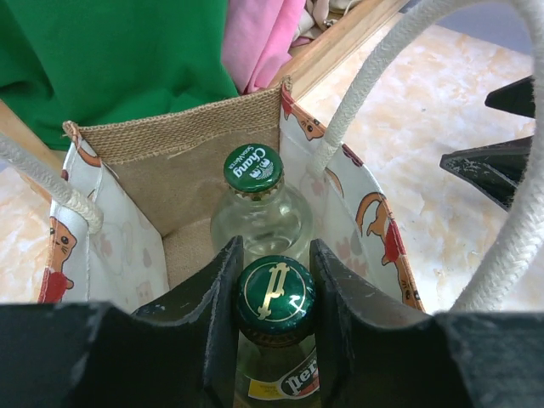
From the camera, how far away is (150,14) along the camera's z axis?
10.92 inches

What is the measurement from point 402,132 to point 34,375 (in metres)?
0.39

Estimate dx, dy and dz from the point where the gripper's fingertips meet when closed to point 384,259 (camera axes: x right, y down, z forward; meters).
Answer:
(0.053, 0.008, 0.017)

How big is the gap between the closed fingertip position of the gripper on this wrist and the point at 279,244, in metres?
0.02

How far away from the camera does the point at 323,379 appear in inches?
4.33

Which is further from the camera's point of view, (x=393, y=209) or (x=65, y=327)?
(x=393, y=209)

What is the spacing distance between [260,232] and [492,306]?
0.338 ft

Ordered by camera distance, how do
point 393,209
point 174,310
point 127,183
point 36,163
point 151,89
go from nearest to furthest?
point 174,310 < point 36,163 < point 127,183 < point 393,209 < point 151,89

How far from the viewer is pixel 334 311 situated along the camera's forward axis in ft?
0.28

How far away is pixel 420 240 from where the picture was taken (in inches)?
12.07

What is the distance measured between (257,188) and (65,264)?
0.323 ft

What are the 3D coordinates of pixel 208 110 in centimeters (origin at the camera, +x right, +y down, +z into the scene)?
(-3.9, -5.4, 19.2)

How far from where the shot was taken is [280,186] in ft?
0.49

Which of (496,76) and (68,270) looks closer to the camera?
(68,270)

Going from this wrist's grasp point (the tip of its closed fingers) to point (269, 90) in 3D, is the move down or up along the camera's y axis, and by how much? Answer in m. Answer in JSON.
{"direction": "up", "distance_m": 0.086}

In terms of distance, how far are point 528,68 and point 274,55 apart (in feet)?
1.12

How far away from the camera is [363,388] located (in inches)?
2.57

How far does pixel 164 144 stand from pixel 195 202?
0.09 metres

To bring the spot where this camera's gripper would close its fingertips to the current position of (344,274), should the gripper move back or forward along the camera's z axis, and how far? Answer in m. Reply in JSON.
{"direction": "back", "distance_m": 0.048}

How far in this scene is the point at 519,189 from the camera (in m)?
0.09

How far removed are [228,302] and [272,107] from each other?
0.13 metres

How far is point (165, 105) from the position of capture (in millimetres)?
365

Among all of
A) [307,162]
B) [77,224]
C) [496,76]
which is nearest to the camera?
[77,224]

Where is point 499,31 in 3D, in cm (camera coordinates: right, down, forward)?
(32.9, -25.6, 48.4)

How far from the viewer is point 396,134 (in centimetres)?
37.2

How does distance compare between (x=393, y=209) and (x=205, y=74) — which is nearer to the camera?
(x=205, y=74)

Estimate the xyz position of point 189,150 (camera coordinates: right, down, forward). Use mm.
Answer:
(-56, -35, 213)
